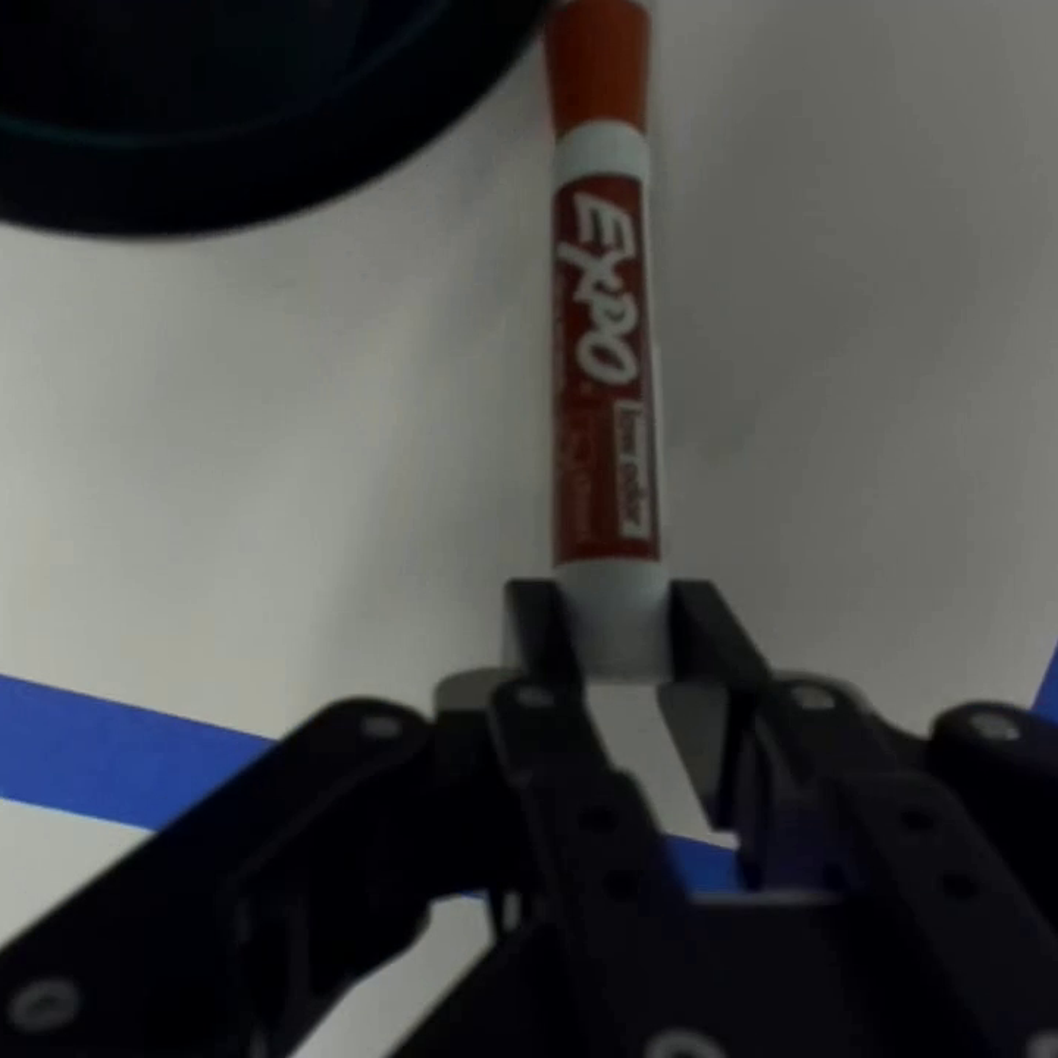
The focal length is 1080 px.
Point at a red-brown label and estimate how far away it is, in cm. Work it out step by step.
Location: (601, 299)
Edge pixels: (554, 369), (651, 369)
Size in the image = 651 - 554 = 97 px
Physical size ~ 1.5 cm
Depth = focal length * physical size / size in the image = 1080 * 1.5 / 97 = 16.7 cm
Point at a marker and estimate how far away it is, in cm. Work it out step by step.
Location: (609, 504)
Edge pixels: (554, 343), (652, 340)
Size in the image = sqrt((652 - 554)**2 + (343 - 340)**2) = 98 px
Physical size ~ 1.6 cm
Depth = focal length * physical size / size in the image = 1080 * 1.6 / 98 = 17.6 cm
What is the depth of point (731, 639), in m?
0.14
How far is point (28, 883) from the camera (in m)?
0.21
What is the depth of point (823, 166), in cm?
20.8
